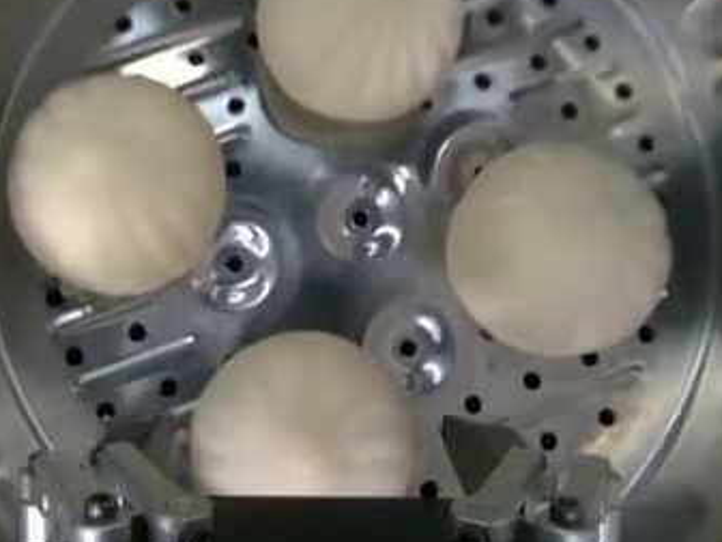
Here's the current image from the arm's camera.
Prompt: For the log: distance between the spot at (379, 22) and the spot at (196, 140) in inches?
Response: 2.9

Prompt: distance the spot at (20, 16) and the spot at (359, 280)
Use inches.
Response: 6.1

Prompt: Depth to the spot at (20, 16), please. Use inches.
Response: 9.3

